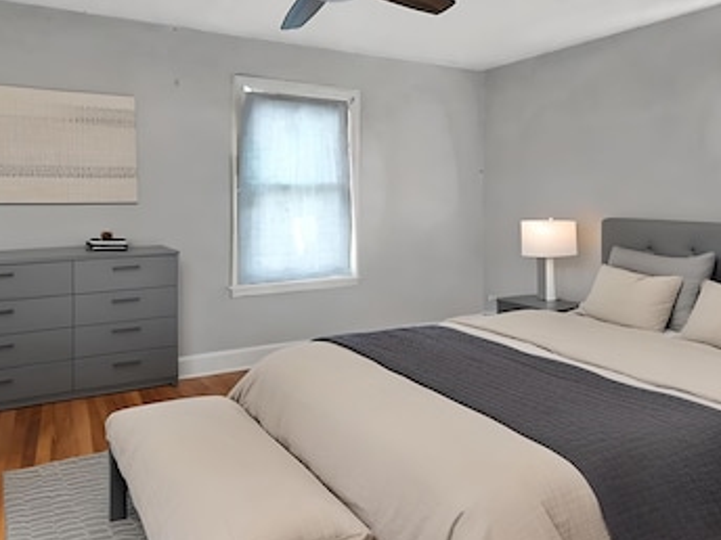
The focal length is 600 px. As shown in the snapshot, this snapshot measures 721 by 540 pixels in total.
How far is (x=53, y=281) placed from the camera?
335 cm

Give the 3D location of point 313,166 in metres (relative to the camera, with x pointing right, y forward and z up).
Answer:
(-0.38, 4.60, 0.82)

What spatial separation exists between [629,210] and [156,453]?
359 cm

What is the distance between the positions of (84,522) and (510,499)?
5.50ft

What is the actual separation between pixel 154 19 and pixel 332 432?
3011 mm

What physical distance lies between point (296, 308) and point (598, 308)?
2121 millimetres

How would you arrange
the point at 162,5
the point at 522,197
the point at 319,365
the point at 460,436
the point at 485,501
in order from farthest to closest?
1. the point at 522,197
2. the point at 162,5
3. the point at 319,365
4. the point at 460,436
5. the point at 485,501

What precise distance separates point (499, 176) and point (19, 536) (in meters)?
4.38

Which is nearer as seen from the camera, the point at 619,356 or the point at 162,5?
the point at 619,356

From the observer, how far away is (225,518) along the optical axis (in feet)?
5.33

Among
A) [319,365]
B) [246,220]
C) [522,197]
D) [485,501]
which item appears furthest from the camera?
[522,197]

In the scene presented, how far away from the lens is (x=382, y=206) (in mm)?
4990

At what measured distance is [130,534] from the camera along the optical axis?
2.30 meters

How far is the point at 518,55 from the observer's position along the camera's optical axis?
4.88m

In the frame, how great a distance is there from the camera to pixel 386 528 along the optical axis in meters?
1.72

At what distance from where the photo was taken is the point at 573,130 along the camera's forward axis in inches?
183

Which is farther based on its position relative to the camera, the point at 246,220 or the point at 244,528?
the point at 246,220

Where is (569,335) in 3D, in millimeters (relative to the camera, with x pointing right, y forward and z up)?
(1016, 3142, -312)

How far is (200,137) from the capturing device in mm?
4063

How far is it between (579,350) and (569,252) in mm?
1779

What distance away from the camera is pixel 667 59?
13.1 feet

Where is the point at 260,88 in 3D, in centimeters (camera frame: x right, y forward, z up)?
(-74, 425, 134)

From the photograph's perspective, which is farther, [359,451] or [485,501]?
[359,451]
